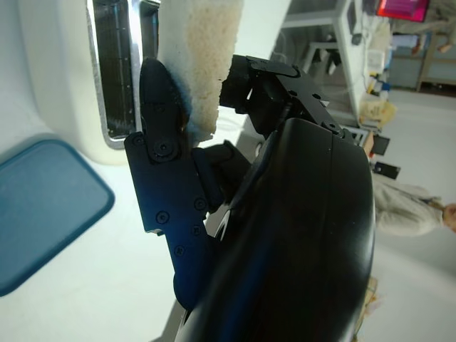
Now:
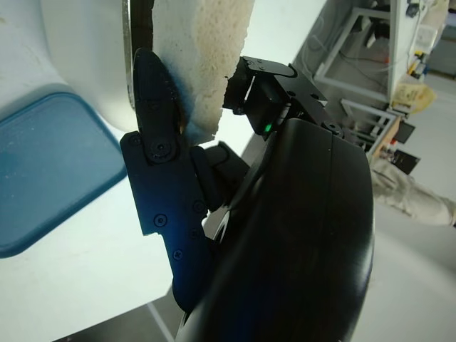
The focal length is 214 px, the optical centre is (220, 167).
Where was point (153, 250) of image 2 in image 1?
[143, 287]
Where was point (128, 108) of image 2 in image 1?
[105, 146]
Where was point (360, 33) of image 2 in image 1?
[321, 63]
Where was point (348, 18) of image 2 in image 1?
[307, 52]
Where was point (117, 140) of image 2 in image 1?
[101, 177]
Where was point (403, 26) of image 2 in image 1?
[351, 53]
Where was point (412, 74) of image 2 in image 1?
[371, 92]
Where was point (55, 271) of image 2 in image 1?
[44, 314]
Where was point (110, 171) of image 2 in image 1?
[95, 206]
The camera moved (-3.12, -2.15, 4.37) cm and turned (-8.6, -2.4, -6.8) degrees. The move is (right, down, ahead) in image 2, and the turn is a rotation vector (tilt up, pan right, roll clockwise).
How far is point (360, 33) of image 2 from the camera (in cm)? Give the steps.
In image 1: (321, 63)
Lens distortion: small
Corrected for the turn = (321, 63) rotated by (8.6, 2.4, 6.8) degrees = (357, 32)
Shift in x = 357 − 360 = -3 px, too small to triangulate
Depth by eye ≈ 240.6 cm
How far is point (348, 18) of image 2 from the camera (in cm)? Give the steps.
In image 1: (307, 52)
Lens distortion: small
Corrected for the turn = (307, 52) rotated by (8.6, 2.4, 6.8) degrees = (344, 17)
Shift in x = 344 − 348 = -4 px, too small to triangulate
Depth by eye ≈ 214.3 cm
